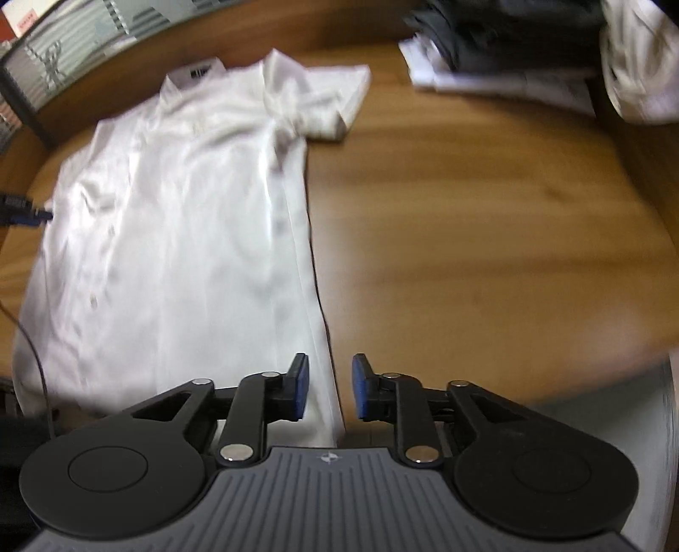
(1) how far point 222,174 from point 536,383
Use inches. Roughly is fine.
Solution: 14 in.
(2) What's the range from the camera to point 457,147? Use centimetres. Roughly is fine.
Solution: 28 cm.
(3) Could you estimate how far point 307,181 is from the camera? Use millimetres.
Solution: 284 mm.
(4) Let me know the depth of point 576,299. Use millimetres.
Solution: 210 mm.
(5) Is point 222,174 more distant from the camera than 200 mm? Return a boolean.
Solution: True
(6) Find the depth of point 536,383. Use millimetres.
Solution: 192 mm.
